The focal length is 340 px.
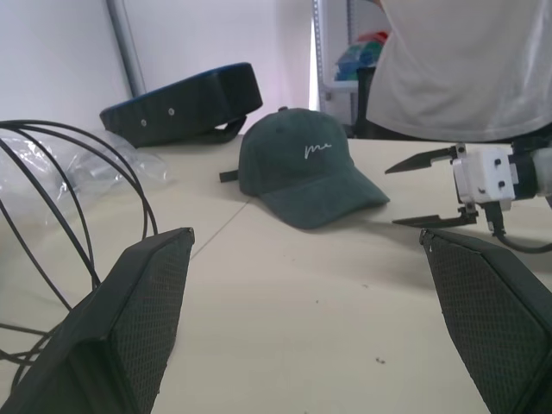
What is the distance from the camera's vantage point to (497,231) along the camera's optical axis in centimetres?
29.2

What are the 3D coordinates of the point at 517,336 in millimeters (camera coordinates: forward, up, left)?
(63, -24, -45)

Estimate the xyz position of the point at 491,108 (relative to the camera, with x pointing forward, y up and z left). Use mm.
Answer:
(724, 219, -464)

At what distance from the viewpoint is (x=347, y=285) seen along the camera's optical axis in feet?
1.032

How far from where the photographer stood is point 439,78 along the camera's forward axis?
74.9cm

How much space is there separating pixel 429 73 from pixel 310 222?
1.859 ft

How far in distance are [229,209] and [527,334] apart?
0.427m

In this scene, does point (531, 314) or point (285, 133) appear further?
point (285, 133)

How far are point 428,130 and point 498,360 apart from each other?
0.826 m

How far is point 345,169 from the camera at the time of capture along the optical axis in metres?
0.472

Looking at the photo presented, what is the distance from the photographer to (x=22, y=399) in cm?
5.2

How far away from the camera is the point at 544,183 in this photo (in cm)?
27.1

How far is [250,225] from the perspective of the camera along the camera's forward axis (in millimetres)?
428

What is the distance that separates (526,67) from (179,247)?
2.711 feet

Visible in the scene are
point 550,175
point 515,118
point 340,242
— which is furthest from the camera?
point 515,118

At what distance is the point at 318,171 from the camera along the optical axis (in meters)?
0.465

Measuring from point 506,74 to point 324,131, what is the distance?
0.479 meters

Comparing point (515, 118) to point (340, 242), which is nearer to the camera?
point (340, 242)

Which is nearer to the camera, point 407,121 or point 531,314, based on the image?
point 531,314

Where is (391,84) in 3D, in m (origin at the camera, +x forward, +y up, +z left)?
(0.820, 0.305, -0.278)

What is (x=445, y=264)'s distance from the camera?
9.0 cm

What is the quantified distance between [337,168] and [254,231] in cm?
14.9

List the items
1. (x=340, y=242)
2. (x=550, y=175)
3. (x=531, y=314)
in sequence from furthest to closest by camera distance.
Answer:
(x=340, y=242), (x=550, y=175), (x=531, y=314)
